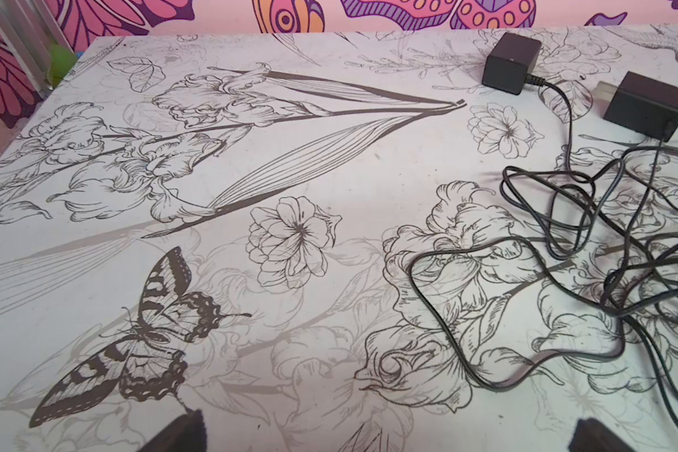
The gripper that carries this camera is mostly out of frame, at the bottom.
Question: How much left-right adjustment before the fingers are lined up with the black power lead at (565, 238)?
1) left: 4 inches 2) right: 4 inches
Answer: 2) right: 4 inches

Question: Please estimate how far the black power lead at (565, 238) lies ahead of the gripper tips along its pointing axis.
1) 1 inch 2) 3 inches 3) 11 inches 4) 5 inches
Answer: 4) 5 inches

